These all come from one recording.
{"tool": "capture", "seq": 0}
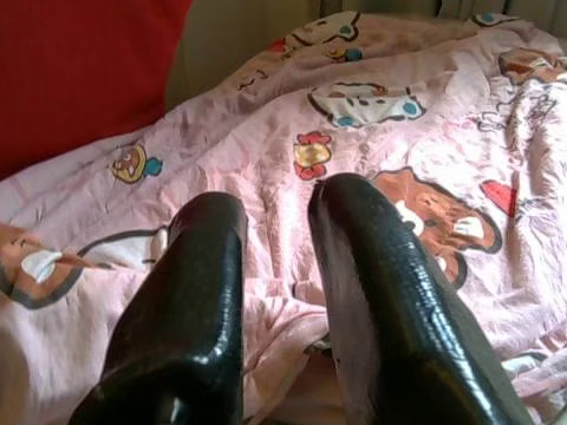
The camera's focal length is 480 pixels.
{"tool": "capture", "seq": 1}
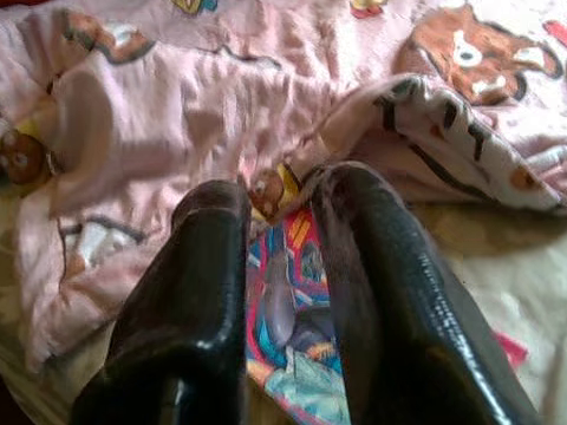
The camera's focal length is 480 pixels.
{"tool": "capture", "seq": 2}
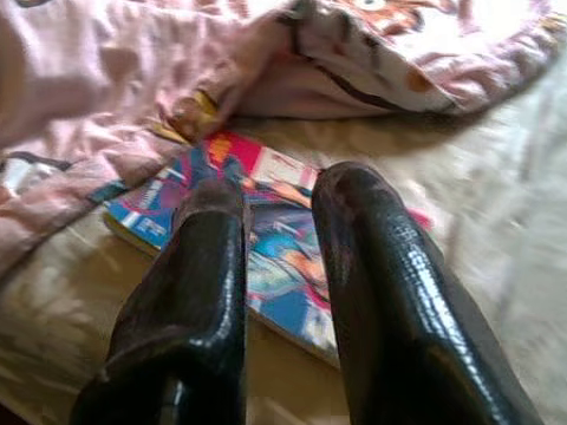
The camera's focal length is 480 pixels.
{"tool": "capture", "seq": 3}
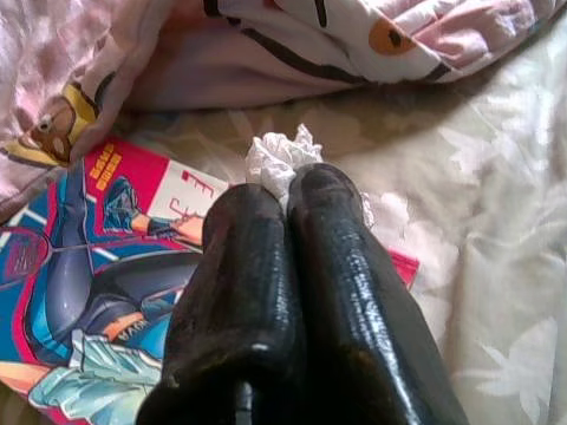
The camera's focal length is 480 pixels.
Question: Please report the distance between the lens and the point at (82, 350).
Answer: 20.9 centimeters

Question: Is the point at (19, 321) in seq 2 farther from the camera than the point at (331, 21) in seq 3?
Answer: yes

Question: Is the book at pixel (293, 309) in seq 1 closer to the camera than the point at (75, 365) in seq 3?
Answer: no

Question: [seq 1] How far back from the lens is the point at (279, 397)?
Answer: 30.2 centimeters

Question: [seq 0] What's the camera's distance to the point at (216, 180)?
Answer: 68.5 centimeters

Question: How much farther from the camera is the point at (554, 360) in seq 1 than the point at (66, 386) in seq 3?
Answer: 14.0 centimeters

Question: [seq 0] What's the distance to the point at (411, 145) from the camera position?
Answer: 76.5 centimeters

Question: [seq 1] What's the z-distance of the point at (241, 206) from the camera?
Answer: 9.1 centimeters

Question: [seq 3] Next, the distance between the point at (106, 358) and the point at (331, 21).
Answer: 22.8 centimeters

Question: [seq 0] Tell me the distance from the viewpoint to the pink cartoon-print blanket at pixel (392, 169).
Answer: 71.0 centimeters

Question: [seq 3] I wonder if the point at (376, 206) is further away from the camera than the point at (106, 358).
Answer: yes

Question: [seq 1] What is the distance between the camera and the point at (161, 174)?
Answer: 43.3 centimeters

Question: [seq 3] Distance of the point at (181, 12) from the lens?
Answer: 31.2 centimeters

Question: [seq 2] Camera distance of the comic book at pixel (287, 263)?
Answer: 33.6 centimeters

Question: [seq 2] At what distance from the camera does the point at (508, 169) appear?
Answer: 43.0 centimeters

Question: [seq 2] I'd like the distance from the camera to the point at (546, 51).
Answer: 53.9 centimeters

